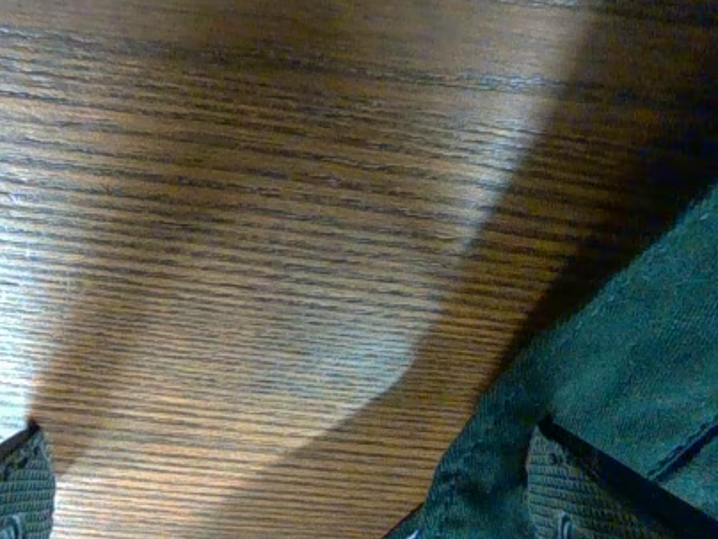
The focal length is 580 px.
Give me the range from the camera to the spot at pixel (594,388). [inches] 4.0 in
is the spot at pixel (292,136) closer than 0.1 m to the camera Yes
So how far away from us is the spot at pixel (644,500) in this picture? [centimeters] 7.2 cm
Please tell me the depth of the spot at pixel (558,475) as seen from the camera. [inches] 3.5 in
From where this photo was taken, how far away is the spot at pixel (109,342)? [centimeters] 8.4 cm
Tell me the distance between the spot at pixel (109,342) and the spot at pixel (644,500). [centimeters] 7.4 cm
